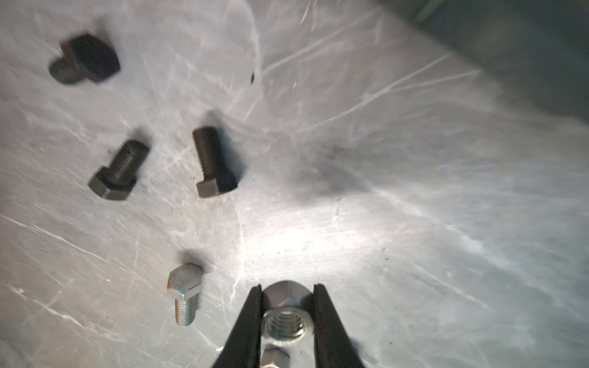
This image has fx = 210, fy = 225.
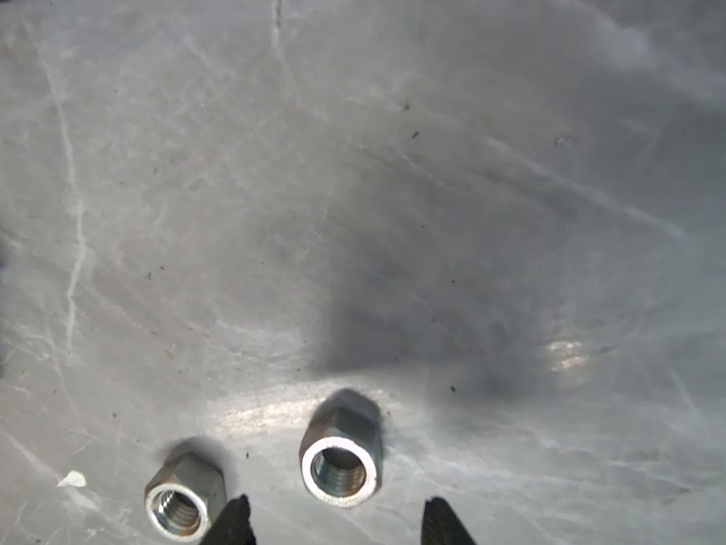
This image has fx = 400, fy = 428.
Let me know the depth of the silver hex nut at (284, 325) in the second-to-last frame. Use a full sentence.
The distance from the camera to the silver hex nut at (284, 325) in the second-to-last frame is 89 millimeters.
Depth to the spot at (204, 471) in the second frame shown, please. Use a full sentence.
The spot at (204, 471) in the second frame shown lies at roughly 134 millimeters from the camera.
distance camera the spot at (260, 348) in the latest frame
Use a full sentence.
From the look of it, the spot at (260, 348) in the latest frame is 125 millimeters from the camera.
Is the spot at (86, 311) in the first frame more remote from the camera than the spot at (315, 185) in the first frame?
Yep
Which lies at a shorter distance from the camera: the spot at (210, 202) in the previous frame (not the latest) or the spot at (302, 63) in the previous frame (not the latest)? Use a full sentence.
Between the spot at (302, 63) in the previous frame (not the latest) and the spot at (210, 202) in the previous frame (not the latest), the nearer to the camera turns out to be the spot at (302, 63) in the previous frame (not the latest).
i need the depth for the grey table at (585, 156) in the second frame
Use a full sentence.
Seen from the camera, the grey table at (585, 156) in the second frame lies at a depth of 104 millimeters.
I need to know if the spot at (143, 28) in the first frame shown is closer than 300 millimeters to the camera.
Yep
